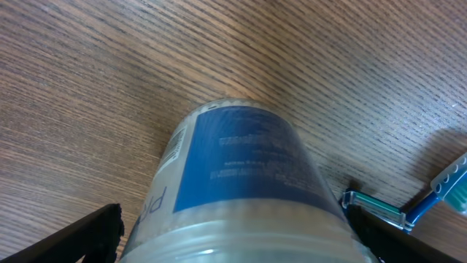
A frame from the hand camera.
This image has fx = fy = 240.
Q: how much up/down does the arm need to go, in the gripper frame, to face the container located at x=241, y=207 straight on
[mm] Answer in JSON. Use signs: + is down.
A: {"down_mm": -29}
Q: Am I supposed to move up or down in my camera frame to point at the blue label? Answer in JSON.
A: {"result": "up"}
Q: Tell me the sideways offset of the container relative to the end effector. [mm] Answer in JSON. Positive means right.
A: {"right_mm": 3}
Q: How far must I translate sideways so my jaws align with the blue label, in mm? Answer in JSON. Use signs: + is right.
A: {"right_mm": 6}
